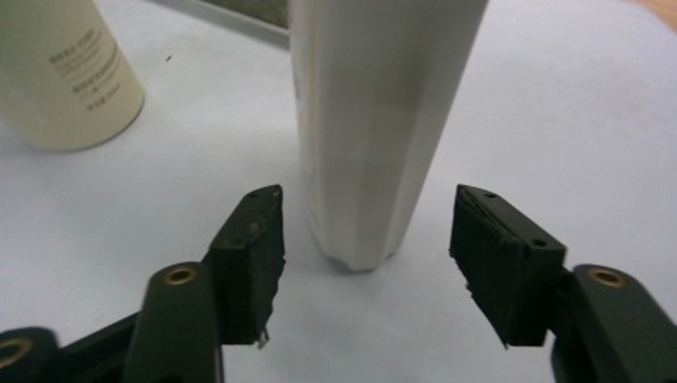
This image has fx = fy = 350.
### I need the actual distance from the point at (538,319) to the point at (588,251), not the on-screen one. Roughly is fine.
~15 centimetres.

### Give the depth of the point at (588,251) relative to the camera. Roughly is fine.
~19 centimetres.

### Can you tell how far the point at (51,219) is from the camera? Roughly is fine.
~19 centimetres.

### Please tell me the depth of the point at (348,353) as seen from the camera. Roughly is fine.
~16 centimetres.

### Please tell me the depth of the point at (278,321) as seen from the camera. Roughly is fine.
~16 centimetres.

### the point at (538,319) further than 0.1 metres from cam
No.

